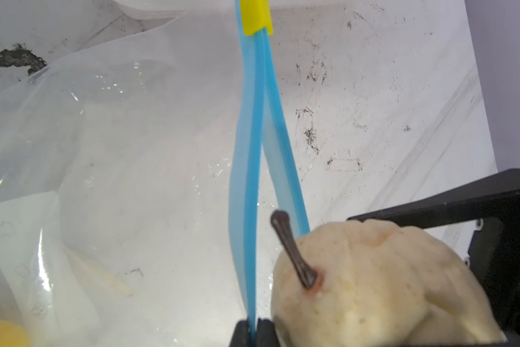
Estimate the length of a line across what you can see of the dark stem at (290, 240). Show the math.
Physical size ≈ 2.1 cm
Endpoints: (275, 210), (313, 286)
Size in the image = √((313 - 275)² + (286 - 210)²) = 85 px
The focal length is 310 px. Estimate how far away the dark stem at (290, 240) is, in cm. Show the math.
Distance = focal length · physical size / size in the image = 310 · 2.1 / 85 = 7.7 cm
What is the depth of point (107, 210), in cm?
23.7
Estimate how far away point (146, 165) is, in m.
0.252
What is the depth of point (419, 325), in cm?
7.7
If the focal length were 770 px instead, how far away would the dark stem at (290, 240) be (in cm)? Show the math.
Distance = focal length · physical size / size in the image = 770 · 2.1 / 85 = 19.0 cm
